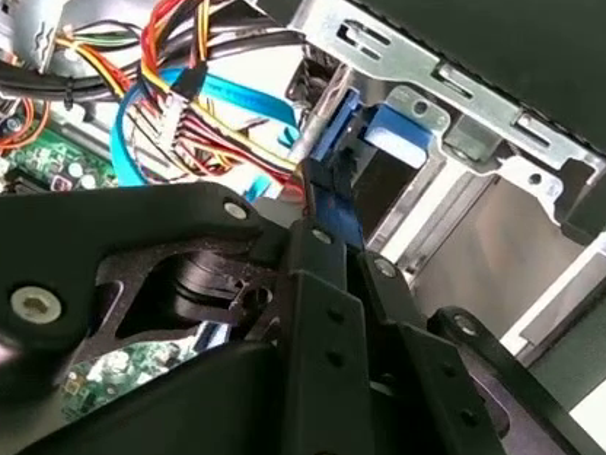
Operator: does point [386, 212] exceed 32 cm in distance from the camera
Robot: no
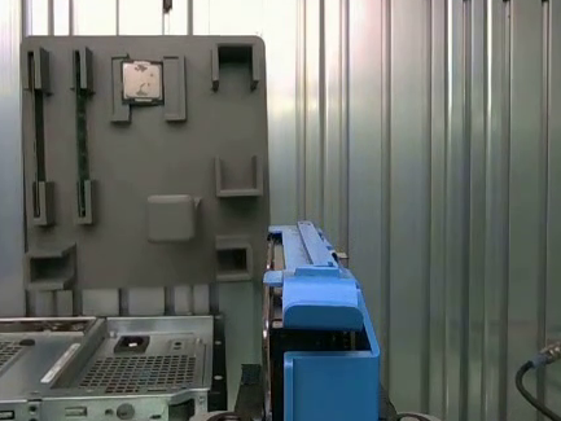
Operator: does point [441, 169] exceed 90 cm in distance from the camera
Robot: no
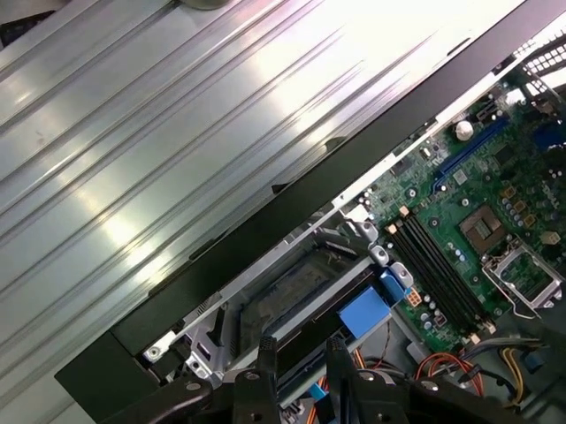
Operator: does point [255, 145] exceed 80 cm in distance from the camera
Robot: no
